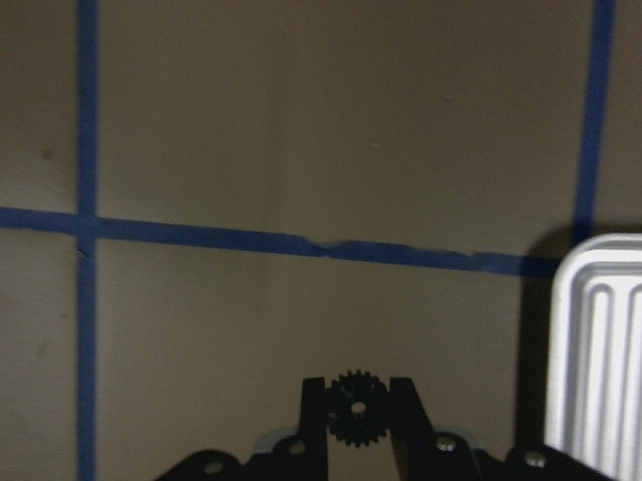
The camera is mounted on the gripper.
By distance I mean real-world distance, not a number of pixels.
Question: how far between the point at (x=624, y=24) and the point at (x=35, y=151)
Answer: 29 cm.

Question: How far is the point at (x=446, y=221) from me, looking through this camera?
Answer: 23 cm.

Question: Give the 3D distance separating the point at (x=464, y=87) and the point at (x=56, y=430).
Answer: 27 cm.

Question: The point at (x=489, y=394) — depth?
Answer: 24 cm.

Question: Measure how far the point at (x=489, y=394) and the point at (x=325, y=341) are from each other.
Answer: 9 cm.

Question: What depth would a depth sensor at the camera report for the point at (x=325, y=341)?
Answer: 24 cm.

